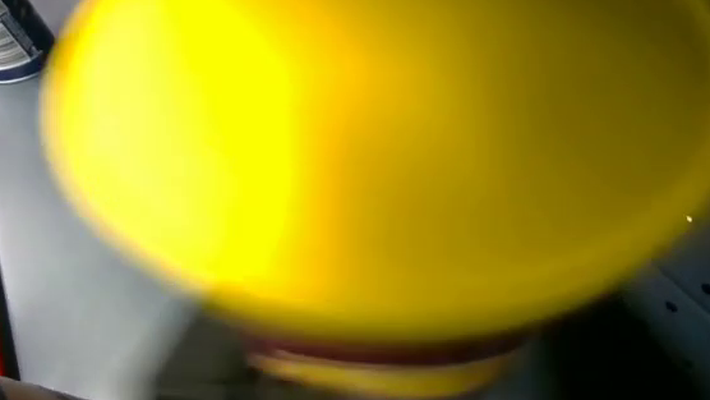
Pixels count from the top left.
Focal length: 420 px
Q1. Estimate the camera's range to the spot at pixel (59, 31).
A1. Looks like 389 millimeters.

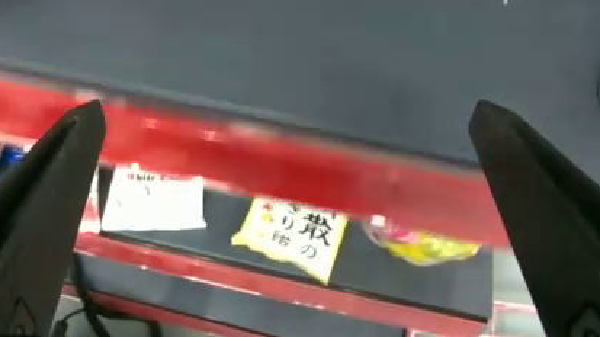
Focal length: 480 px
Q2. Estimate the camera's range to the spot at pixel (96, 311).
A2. Looks like 969 millimeters.

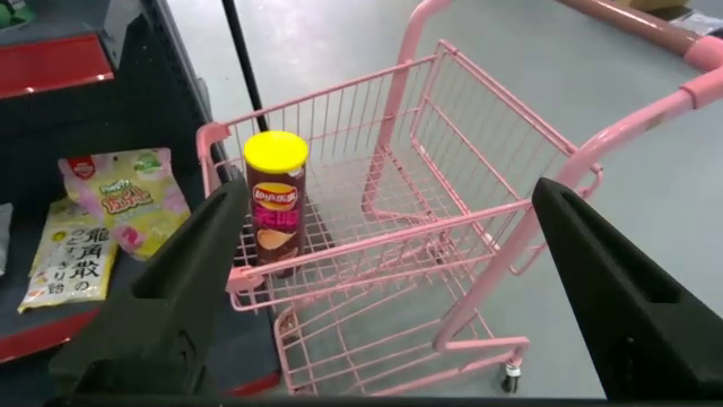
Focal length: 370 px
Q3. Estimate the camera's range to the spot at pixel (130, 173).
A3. Looks like 578 millimeters.

